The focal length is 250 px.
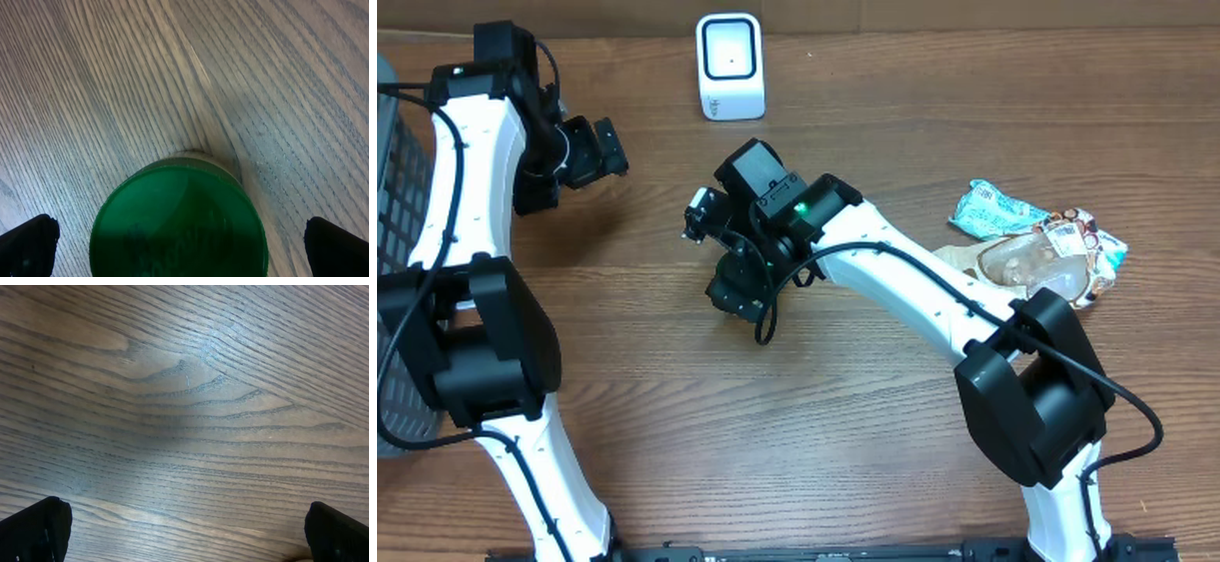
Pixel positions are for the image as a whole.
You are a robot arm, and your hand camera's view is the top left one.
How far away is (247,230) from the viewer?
8.6 cm

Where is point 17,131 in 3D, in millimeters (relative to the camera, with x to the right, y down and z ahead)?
(-124, -5, 184)

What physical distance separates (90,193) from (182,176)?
115mm

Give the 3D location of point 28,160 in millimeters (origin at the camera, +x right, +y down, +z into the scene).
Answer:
(-115, 16, 183)

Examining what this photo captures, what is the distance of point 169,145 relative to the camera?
6.90 inches

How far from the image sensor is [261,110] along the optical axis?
17.1 cm

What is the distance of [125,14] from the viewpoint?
0.179 meters

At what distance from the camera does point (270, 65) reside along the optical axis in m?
0.171

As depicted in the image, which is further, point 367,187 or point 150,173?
point 367,187

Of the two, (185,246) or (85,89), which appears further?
(85,89)

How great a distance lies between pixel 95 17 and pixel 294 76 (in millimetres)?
148

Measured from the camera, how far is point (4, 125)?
7.29 inches

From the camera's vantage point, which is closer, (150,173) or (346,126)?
(150,173)

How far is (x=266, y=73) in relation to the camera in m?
0.171

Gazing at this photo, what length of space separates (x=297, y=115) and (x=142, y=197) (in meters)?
0.127

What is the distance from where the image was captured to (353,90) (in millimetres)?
166

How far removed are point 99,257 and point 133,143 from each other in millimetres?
96
